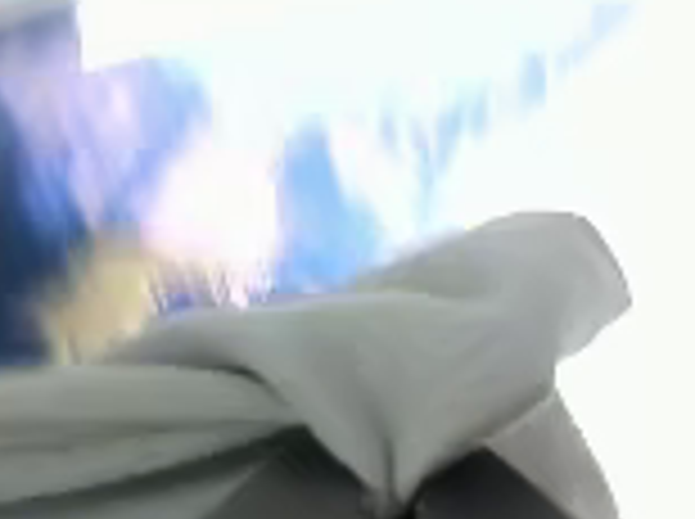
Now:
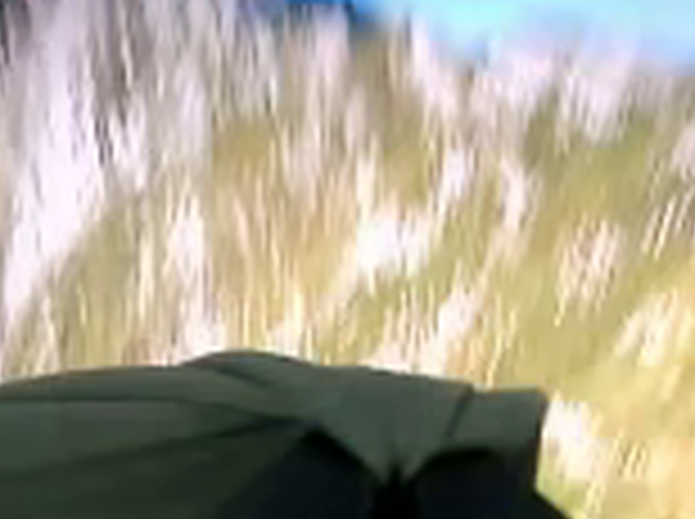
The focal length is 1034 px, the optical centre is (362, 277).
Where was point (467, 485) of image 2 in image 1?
on the gripper
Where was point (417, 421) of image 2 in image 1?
on the gripper
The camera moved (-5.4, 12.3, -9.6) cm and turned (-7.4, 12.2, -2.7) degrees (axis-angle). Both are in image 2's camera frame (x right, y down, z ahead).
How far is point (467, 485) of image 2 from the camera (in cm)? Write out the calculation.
In image 1: it moves with the camera, so can't triangulate
Estimated depth ≈ 12.5 cm
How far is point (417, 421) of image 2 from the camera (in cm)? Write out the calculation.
In image 1: it moves with the camera, so can't triangulate
Estimated depth ≈ 14.9 cm
